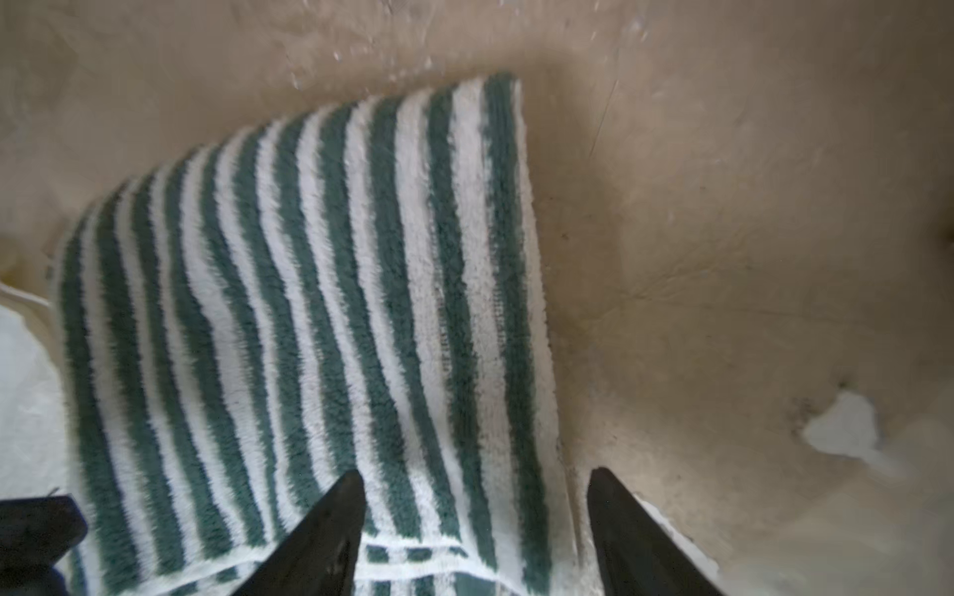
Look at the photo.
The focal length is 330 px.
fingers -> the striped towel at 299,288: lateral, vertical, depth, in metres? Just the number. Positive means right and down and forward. -0.058, -0.041, 0.037
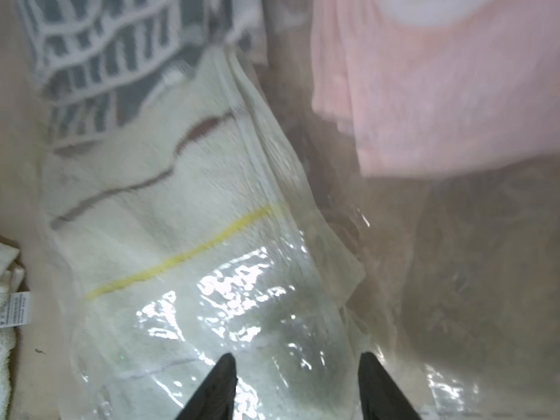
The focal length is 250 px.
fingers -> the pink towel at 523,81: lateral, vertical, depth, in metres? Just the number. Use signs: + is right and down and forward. 0.082, -0.090, 0.042
